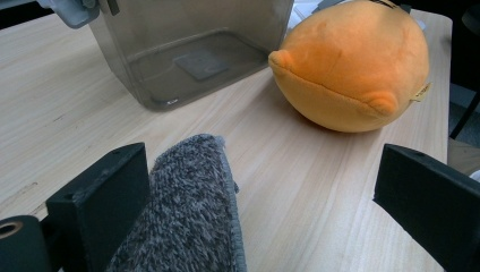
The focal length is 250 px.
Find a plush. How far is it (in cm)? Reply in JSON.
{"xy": [351, 62], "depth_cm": 18.5}
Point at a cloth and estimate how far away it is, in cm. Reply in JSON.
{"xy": [186, 215], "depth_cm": 12.5}
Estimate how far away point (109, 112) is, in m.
0.256
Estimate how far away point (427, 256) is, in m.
0.170
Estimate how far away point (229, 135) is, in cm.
24.0
